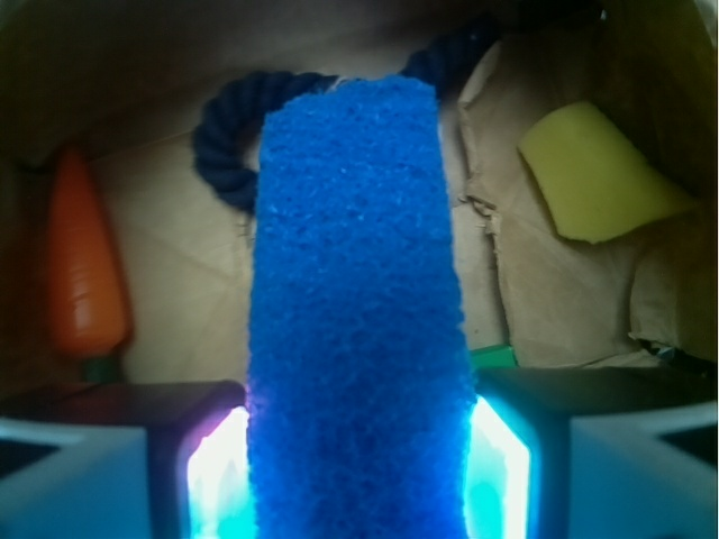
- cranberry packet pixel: No cranberry packet visible.
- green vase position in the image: No green vase in this image.
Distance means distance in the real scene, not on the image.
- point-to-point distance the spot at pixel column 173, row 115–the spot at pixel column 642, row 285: 21.9 cm.
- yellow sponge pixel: column 594, row 175
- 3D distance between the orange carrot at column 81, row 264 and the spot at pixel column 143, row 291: 2.8 cm.
